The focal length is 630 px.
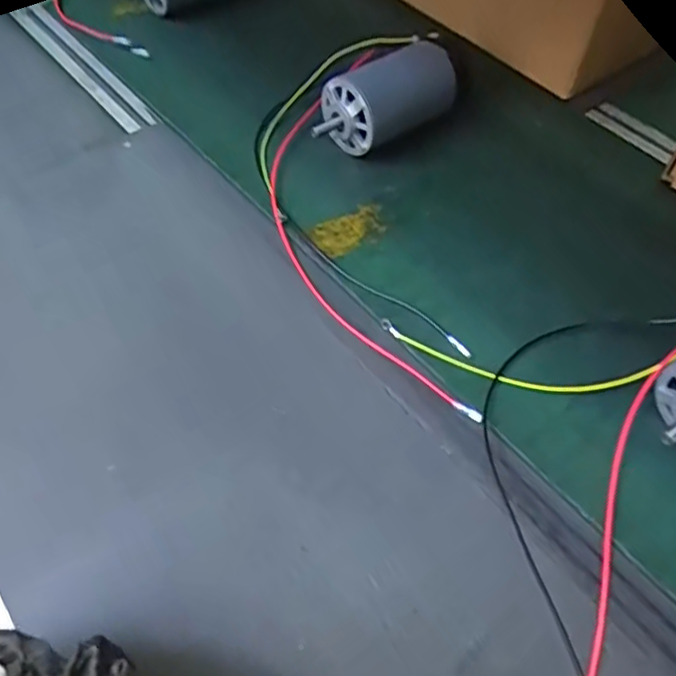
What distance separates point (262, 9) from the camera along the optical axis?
0.927 meters

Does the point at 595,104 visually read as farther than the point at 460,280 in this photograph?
Yes

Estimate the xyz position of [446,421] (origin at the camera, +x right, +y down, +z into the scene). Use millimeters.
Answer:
(84, 64, 490)

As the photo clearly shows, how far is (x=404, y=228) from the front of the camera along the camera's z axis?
0.613m

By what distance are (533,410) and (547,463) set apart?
0.043 meters

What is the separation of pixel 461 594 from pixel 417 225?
1.118 ft

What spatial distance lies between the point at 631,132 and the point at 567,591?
527 millimetres

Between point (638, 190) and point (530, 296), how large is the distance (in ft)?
0.654

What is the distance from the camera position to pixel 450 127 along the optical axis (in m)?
0.684

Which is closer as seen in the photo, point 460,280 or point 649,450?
point 649,450

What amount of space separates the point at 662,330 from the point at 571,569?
0.242m

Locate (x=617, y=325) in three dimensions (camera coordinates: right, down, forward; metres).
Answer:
(0.246, -0.011, 0.558)

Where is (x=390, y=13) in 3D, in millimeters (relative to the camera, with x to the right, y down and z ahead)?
(68, -419, 819)

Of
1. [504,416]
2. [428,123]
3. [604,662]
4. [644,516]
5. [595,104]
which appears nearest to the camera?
[604,662]

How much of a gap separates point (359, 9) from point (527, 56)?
9.18 inches

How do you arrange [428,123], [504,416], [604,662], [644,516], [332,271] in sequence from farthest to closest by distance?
[428,123] > [332,271] > [504,416] > [644,516] > [604,662]

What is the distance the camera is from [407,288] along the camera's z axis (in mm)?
570

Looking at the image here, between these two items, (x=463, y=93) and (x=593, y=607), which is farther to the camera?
(x=463, y=93)

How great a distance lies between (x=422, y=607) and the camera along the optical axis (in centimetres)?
41.8

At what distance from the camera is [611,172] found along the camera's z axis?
27.08 inches

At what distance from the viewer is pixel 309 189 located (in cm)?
63.7

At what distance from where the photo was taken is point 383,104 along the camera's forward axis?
2.125 ft

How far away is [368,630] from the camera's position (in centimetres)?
41.3
